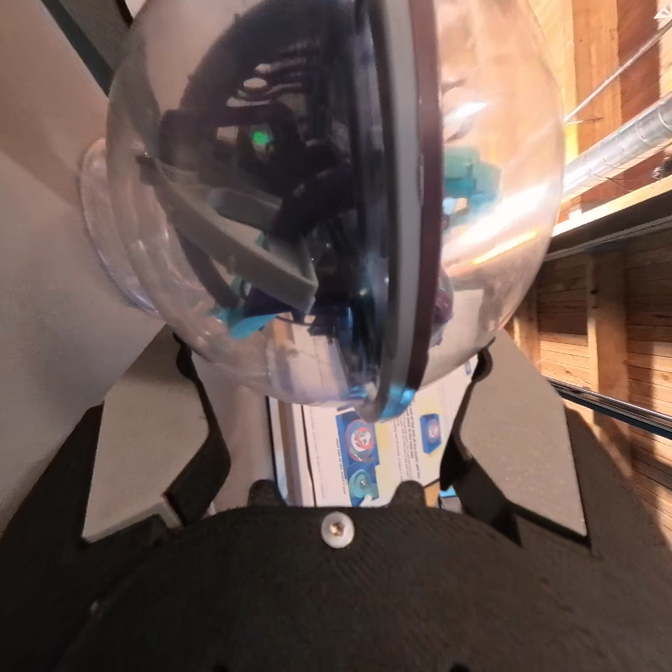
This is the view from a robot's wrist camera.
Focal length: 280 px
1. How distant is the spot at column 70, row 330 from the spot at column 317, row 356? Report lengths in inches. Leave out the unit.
4.8
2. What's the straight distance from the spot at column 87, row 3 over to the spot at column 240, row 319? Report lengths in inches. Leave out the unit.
4.1
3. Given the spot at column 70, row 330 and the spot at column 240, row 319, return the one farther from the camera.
spot at column 70, row 330
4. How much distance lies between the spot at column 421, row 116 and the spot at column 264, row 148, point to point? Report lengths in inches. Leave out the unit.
1.3
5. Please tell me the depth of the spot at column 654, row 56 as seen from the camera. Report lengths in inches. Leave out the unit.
86.9
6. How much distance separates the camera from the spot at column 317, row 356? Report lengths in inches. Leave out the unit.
3.1
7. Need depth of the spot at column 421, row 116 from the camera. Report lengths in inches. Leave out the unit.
1.8
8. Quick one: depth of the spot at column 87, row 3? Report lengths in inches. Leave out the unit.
3.2
